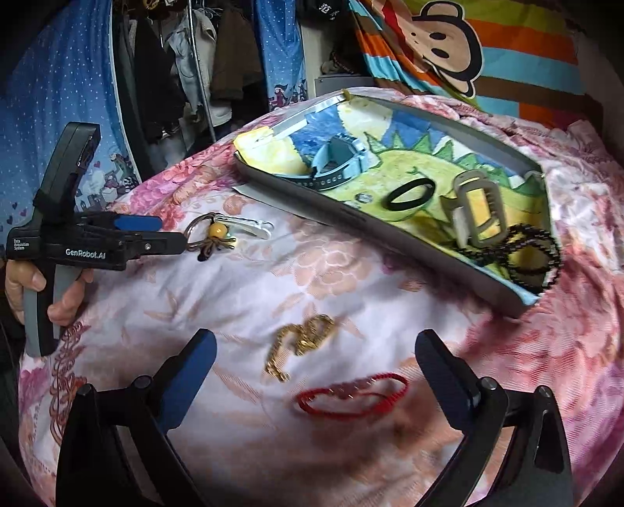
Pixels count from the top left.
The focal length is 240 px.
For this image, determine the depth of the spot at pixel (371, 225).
18.4 centimetres.
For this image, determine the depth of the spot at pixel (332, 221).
21.4 centimetres.
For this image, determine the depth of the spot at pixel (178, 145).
108.5 centimetres.
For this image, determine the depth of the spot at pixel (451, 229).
19.4 centimetres.
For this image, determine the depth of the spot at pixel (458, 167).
24.8 centimetres.
